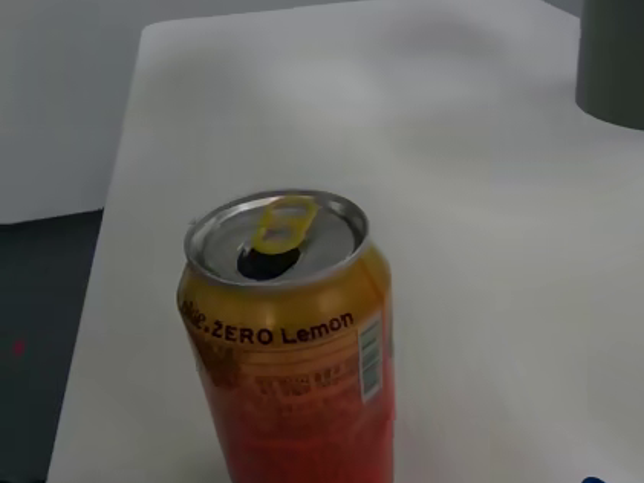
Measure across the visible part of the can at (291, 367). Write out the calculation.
Actual size ≈ 6.2 cm
Edges: (200, 370), (392, 364)
Size in pixels = √((392 − 200)² + (370 − 364)²) = 192 px
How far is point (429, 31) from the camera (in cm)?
84.4
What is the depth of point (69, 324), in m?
1.696
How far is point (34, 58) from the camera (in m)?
1.799
